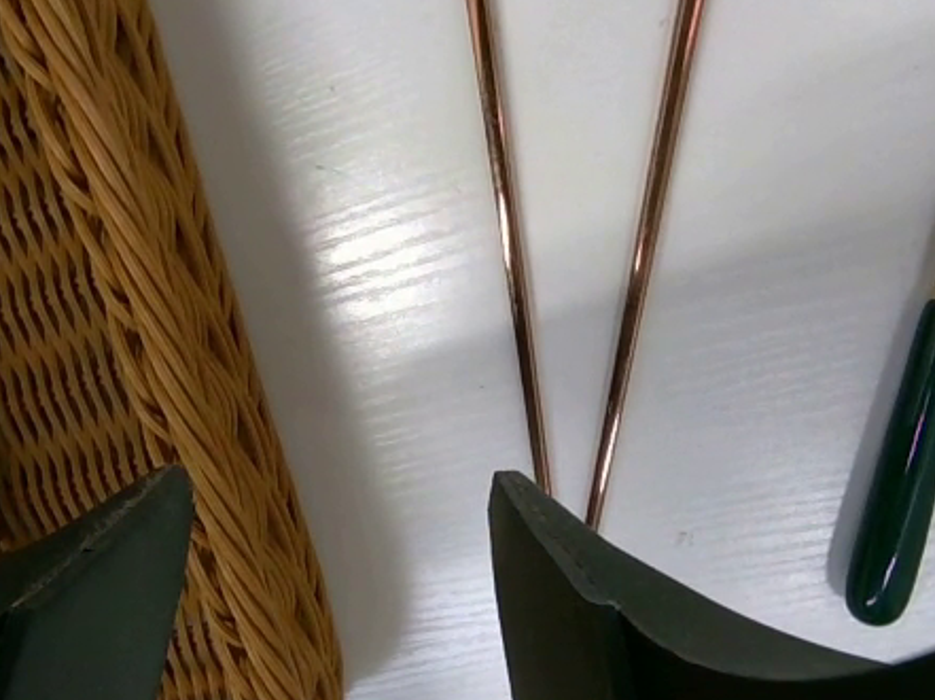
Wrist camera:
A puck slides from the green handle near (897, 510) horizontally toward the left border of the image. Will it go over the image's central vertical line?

Yes.

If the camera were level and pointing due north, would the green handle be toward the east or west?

East.

